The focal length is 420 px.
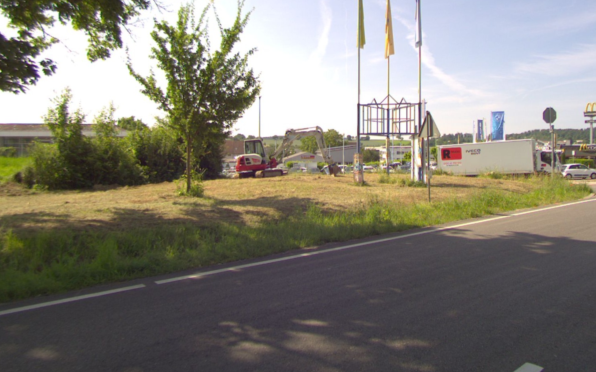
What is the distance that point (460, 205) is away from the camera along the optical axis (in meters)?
12.7

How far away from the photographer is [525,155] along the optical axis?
32.0 m

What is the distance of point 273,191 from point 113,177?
11.2 m

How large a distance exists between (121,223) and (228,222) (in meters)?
2.29

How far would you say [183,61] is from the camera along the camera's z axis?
13.7 m

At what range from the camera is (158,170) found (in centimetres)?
2565

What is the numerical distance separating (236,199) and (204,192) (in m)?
1.92

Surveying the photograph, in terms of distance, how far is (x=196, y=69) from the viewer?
13346 mm

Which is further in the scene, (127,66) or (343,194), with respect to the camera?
(343,194)

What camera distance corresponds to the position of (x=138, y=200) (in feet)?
43.0

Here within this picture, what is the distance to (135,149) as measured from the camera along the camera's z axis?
25.0m

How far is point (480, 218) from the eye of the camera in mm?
10774

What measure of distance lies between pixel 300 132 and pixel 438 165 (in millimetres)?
10698

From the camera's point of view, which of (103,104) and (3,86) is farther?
(103,104)

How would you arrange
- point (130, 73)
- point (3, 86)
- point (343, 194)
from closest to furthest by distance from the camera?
point (3, 86), point (130, 73), point (343, 194)

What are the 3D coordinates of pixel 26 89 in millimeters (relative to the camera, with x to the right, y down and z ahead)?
(-5704, -1954, 8786)

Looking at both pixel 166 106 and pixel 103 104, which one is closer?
pixel 166 106

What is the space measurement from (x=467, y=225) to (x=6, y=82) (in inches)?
397

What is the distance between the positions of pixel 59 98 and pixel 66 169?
3677 millimetres

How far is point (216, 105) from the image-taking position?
44.4 feet

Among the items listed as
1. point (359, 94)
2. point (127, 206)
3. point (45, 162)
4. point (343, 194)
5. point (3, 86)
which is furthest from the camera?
point (359, 94)

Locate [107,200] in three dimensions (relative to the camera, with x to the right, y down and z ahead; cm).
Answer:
(-599, 42, 1334)

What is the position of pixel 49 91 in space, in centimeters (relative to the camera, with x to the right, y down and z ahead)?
(-1218, -447, 2047)
